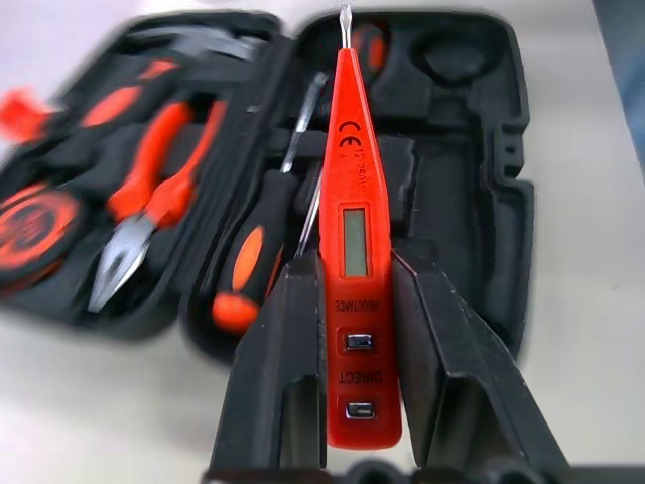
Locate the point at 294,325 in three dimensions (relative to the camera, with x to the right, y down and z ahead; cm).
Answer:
(-0.4, 1.4, 6.6)

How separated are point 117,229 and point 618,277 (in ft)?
0.79

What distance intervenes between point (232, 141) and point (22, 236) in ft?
0.39

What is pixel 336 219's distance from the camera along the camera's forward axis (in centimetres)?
9.3

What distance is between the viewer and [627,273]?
0.577ft

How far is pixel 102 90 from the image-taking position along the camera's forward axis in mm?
269

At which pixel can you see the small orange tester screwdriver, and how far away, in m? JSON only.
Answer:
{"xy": [354, 242], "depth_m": 0.090}

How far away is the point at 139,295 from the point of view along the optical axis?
0.594ft

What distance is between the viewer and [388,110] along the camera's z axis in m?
0.23

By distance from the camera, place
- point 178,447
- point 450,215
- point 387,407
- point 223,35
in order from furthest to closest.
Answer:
point 223,35, point 450,215, point 178,447, point 387,407

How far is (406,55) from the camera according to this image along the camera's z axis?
246mm

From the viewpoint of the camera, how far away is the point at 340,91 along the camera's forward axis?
0.10 metres

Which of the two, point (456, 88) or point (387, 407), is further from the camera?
point (456, 88)

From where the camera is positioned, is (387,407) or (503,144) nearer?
(387,407)

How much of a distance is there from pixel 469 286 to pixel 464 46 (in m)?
0.17

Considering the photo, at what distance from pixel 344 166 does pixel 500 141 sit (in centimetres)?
12.8

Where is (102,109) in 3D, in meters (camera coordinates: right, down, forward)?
(-0.138, -0.085, 0.248)

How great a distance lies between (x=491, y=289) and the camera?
0.16 meters
